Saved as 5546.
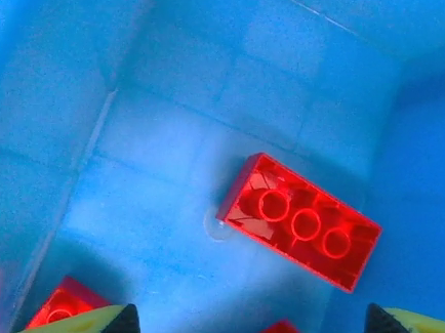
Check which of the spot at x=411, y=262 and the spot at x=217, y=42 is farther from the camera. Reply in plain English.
The spot at x=217, y=42 is the more distant one.
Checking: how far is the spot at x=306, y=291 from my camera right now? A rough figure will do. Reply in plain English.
Looks like 184 millimetres.
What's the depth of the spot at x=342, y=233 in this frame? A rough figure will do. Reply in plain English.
164 millimetres from the camera.
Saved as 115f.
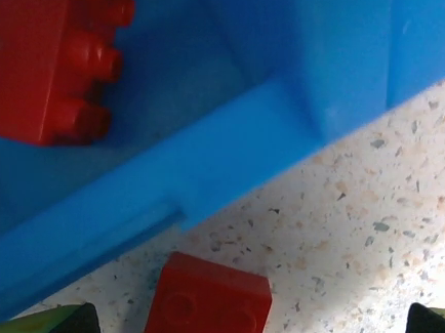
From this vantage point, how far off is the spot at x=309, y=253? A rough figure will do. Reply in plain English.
Estimated at 125 millimetres.
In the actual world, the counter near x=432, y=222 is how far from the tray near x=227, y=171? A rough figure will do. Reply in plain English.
About 83 millimetres, straight-line.
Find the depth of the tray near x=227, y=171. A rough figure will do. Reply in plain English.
The camera is 76 millimetres from the tray near x=227, y=171.
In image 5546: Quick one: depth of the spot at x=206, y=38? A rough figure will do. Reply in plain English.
Somewhere near 180 millimetres.
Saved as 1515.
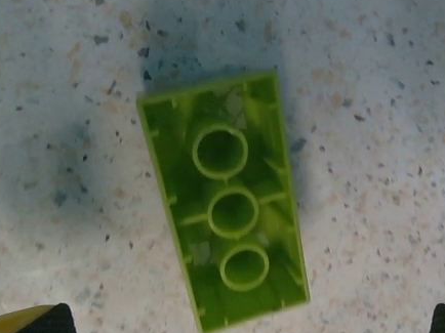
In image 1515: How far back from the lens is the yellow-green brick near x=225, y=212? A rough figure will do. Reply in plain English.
Depth: 105 millimetres.
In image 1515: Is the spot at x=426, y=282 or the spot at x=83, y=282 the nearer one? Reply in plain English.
The spot at x=83, y=282 is in front.
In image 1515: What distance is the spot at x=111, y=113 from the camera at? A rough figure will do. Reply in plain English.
Around 108 millimetres.
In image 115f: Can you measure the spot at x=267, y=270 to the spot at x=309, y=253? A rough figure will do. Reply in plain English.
Close to 14 millimetres.
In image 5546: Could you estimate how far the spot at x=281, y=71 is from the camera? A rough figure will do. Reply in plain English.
Looks like 186 millimetres.
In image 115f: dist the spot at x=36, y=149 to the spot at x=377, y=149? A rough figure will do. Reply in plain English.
Looks like 107 millimetres.
